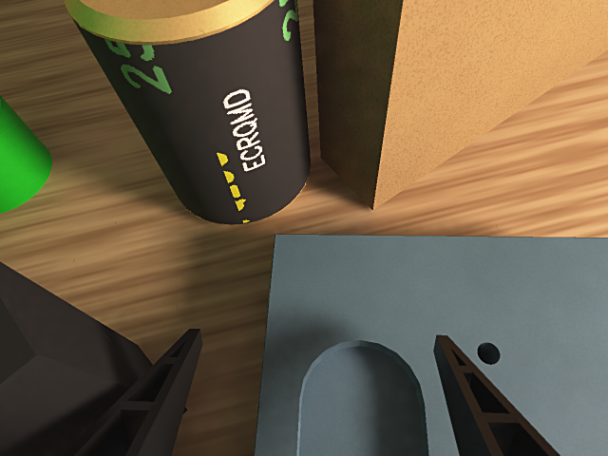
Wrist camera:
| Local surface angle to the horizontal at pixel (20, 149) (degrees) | 89 degrees |
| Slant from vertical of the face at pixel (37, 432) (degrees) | 0 degrees |
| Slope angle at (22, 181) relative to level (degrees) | 89 degrees |
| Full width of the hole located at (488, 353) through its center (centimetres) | 0.8 centimetres |
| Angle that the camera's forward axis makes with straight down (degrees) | 30 degrees |
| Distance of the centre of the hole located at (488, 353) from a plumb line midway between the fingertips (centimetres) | 6.0 centimetres |
